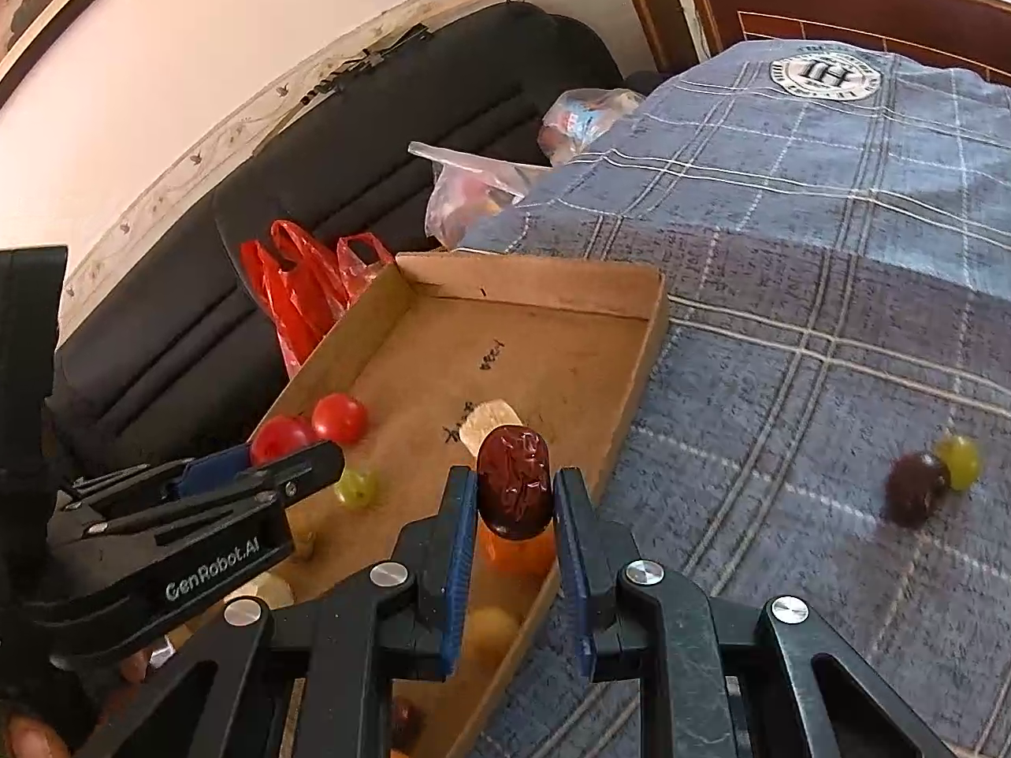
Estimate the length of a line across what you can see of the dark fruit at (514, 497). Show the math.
True size ≈ 3.1 cm
Opposite edges: (513, 425), (516, 539)
Apparent size = √((516 − 513)² + (539 − 425)²) = 114 px
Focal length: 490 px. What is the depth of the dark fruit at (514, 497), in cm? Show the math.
Distance = focal length × true size ÷ apparent size = 490 × 3.1 ÷ 114 = 13.3 cm
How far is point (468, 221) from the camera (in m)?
0.889
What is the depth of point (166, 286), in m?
0.975
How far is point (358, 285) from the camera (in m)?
0.812
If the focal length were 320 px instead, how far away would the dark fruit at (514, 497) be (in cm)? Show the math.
Distance = focal length × true size ÷ apparent size = 320 × 3.1 ÷ 114 = 8.7 cm
